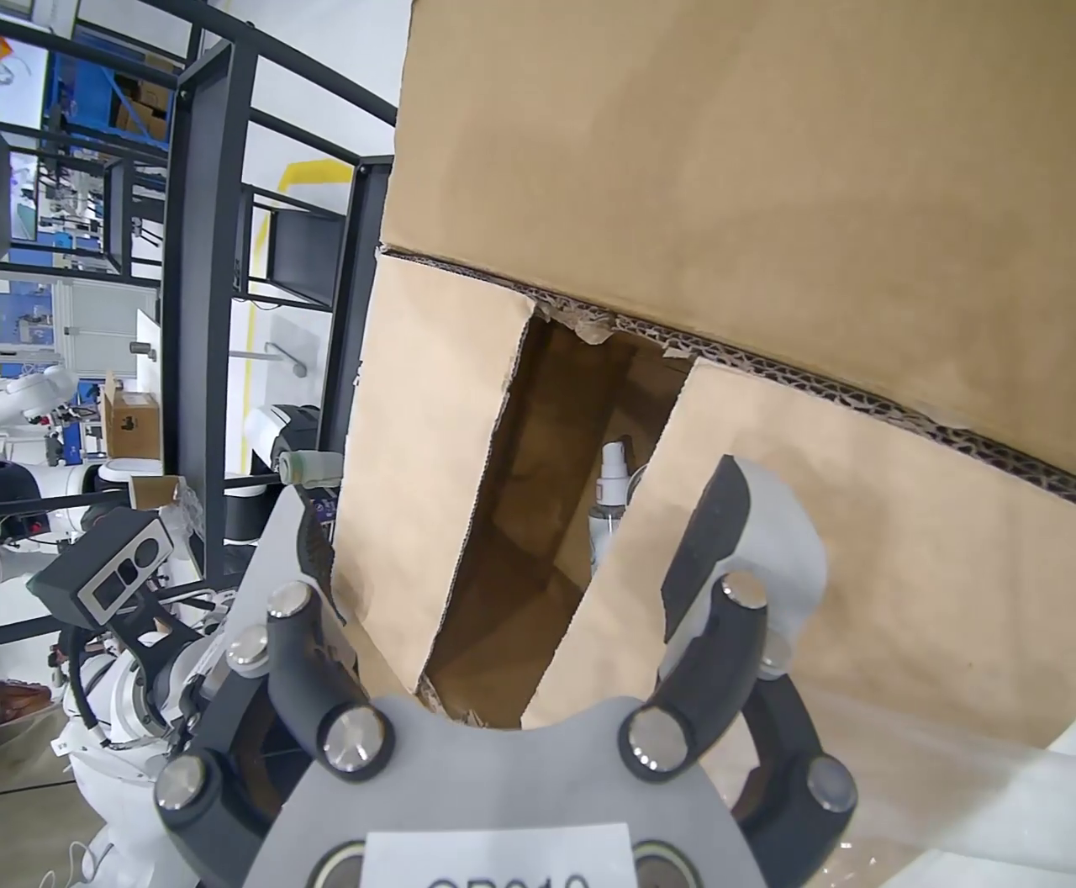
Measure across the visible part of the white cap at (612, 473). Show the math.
Real size ≈ 4.3 cm
Edges: (612, 442), (612, 504)
Apparent size = 504 − 442 = 62 px
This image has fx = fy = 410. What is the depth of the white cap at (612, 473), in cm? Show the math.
Depth = focal length × real size ÷ apparent size = 410 × 4.3 ÷ 62 = 28.4 cm
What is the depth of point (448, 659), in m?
0.256
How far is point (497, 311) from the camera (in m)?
0.159
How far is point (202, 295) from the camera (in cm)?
53.2
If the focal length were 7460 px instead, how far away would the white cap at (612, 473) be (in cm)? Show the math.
Depth = focal length × real size ÷ apparent size = 7460 × 4.3 ÷ 62 = 517.4 cm
